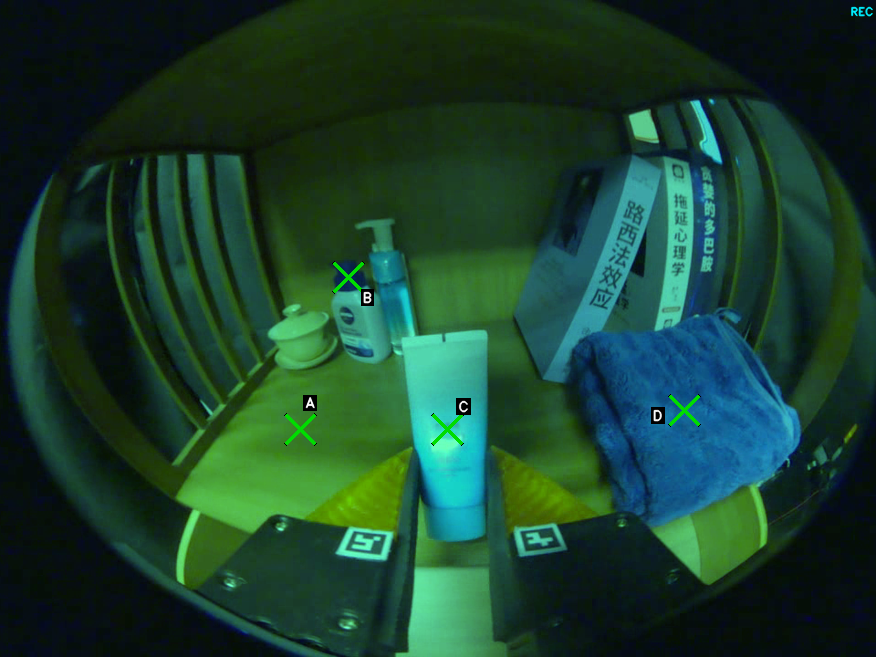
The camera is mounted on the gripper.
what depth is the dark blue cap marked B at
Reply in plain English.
Relative to the camera, the dark blue cap marked B sits at a depth of 29.4 cm.
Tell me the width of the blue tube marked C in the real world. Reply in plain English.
Side to side, the width of the blue tube marked C is about 3.3 cm.
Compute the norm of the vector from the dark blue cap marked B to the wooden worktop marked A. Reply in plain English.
From the dark blue cap marked B to the wooden worktop marked A it is 18.2 cm.
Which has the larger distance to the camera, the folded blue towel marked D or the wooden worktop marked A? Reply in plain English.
In this photo, of the folded blue towel marked D and the wooden worktop marked A, the more distant one is the wooden worktop.
